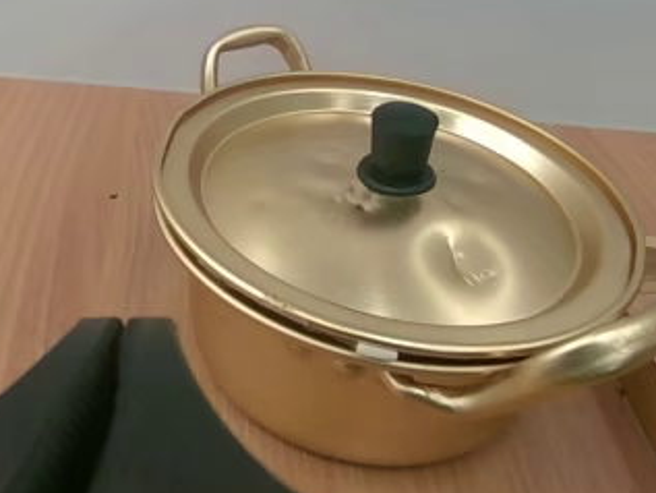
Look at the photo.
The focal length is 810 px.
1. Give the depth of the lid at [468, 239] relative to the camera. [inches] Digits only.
10.7
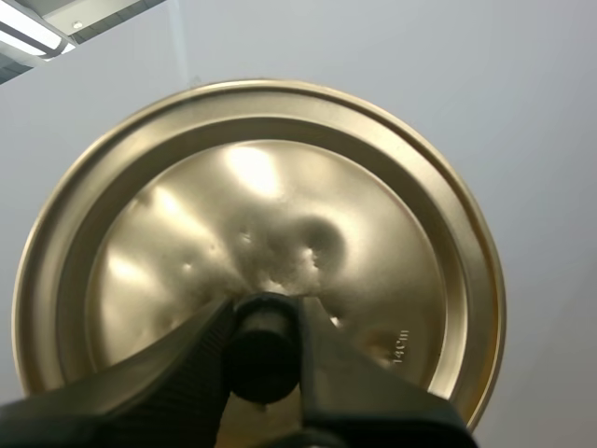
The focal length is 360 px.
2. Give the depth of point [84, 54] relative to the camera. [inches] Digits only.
14.2
